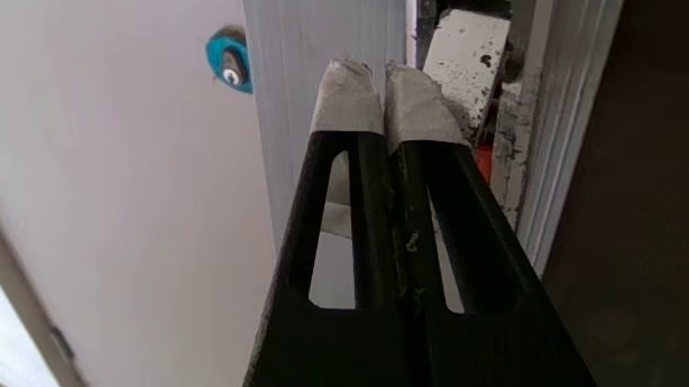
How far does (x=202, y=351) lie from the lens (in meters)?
0.96

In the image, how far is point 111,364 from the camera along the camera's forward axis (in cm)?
121.4

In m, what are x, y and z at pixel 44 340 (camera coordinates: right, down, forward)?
(-0.521, 0.254, 1.266)

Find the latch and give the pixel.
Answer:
(479, 46)

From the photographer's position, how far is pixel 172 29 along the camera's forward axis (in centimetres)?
55.0

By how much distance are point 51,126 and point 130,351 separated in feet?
1.58

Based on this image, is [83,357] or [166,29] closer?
[166,29]

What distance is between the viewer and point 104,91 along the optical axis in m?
0.66

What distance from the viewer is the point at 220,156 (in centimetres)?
63.6

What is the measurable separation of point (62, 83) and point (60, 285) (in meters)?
0.49

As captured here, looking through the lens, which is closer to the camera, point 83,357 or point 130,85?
point 130,85

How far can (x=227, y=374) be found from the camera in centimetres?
97.4

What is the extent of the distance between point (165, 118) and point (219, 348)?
1.269 feet

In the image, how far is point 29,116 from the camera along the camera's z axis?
77.3cm

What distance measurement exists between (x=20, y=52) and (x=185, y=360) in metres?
0.51

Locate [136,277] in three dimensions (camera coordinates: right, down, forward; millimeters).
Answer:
(-262, 105, 915)

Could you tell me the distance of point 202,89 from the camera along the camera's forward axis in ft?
1.91
